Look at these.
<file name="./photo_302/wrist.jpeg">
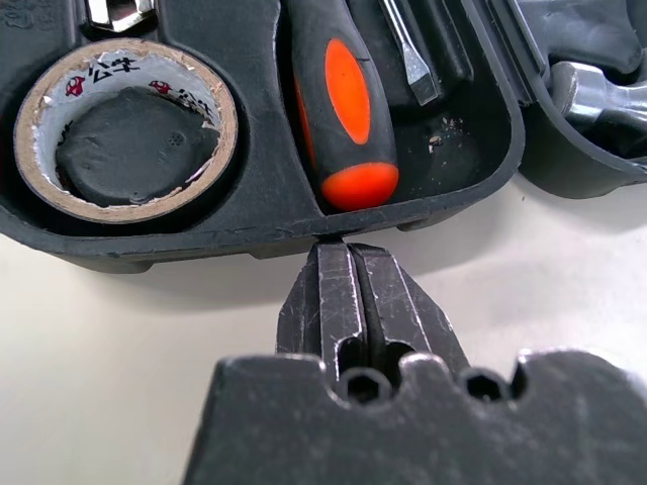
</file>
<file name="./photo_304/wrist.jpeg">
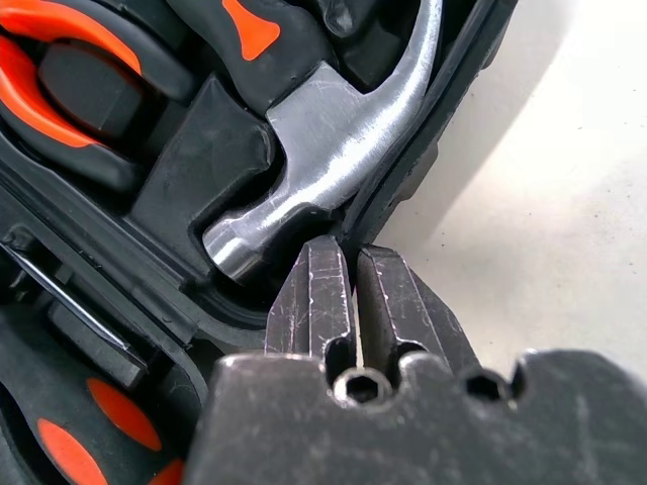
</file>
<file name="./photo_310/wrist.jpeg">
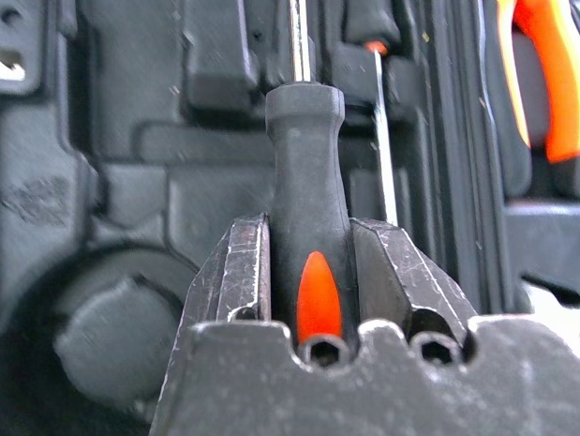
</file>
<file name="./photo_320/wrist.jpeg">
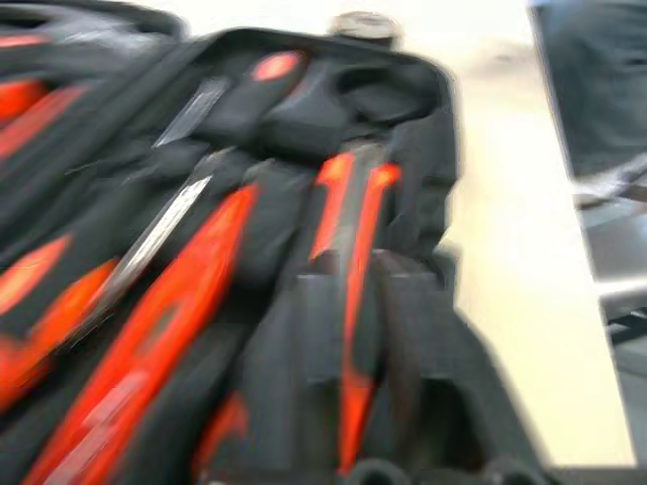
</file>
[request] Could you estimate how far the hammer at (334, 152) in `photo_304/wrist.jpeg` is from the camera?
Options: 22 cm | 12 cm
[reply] 12 cm
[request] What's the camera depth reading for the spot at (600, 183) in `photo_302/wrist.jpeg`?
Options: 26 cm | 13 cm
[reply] 13 cm
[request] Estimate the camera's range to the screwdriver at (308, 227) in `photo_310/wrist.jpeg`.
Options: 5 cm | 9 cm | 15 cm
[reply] 9 cm
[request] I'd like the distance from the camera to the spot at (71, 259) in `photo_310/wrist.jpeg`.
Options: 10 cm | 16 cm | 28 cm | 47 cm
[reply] 10 cm
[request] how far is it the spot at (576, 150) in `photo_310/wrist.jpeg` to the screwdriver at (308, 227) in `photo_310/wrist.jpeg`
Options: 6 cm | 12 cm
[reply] 12 cm
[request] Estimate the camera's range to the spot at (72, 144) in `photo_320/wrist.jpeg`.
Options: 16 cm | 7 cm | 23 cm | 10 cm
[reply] 16 cm
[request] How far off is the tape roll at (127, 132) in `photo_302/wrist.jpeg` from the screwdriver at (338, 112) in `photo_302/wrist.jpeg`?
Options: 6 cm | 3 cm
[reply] 6 cm
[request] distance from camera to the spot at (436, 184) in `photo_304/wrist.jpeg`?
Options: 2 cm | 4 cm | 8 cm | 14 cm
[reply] 14 cm
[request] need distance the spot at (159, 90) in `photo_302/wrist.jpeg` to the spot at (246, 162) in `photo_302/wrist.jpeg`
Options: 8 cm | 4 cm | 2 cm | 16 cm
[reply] 4 cm
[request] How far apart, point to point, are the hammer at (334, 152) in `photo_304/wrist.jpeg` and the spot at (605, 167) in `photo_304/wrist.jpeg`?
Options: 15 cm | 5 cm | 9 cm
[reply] 9 cm
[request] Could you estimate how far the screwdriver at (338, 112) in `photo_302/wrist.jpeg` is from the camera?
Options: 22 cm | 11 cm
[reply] 11 cm
